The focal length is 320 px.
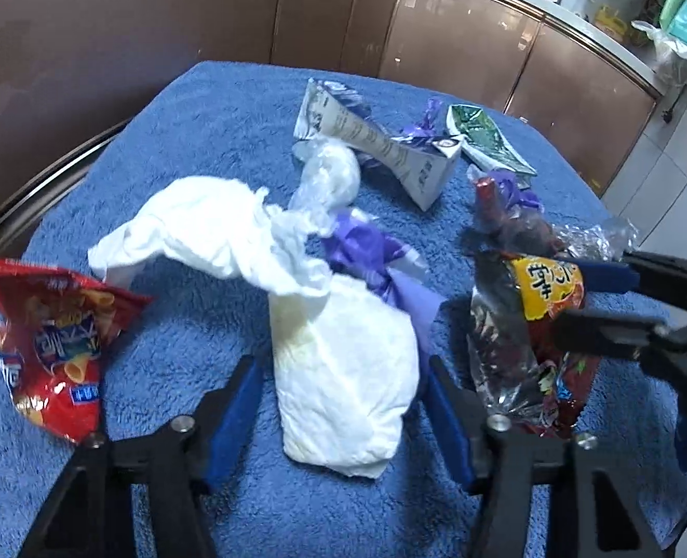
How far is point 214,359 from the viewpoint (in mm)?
127

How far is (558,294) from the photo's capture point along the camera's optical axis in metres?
0.123

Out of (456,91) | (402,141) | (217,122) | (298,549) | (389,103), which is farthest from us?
(456,91)

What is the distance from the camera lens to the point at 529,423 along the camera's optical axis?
0.116m

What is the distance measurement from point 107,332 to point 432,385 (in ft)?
0.455

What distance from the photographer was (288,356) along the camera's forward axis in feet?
0.352

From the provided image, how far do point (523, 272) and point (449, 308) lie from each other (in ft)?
0.179

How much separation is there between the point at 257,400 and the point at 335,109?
0.644ft

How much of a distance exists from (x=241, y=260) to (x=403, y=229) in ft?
0.408

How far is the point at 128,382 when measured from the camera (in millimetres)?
110

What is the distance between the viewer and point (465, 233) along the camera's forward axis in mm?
212

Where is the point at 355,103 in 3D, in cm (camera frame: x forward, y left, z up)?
(21.1, -0.9, 13.0)

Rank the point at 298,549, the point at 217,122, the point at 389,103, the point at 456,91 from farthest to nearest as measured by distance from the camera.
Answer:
1. the point at 456,91
2. the point at 389,103
3. the point at 217,122
4. the point at 298,549

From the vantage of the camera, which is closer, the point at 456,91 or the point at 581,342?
the point at 581,342

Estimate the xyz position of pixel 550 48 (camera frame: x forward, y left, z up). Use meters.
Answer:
(0.610, -0.622, 0.687)

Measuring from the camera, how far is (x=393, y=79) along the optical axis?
0.937 m

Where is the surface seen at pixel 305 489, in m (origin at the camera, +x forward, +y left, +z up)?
(0.101, 0.014, -0.080)

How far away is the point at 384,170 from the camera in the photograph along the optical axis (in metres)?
0.241

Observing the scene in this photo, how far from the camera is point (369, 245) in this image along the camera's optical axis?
130 mm

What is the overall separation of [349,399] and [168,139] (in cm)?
25.1

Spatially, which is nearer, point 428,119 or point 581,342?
point 581,342

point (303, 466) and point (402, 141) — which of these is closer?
point (303, 466)
